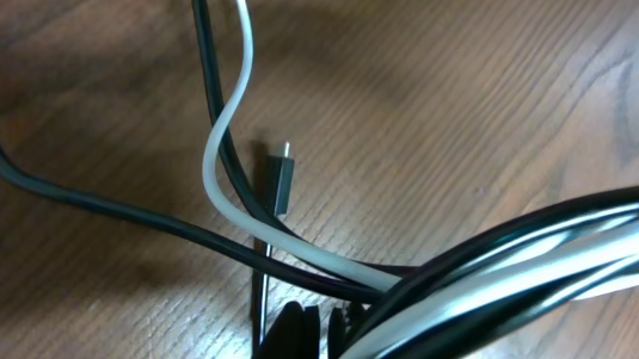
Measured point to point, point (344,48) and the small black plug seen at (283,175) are 6.2 centimeters apart.
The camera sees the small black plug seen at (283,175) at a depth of 15.3 centimeters.
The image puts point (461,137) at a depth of 18.6 centimeters.
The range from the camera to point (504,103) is 19.6 centimeters.
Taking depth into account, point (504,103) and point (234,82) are 13.4 centimeters apart.
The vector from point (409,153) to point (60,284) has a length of 14.4 centimeters.
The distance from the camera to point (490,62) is 19.3 centimeters.
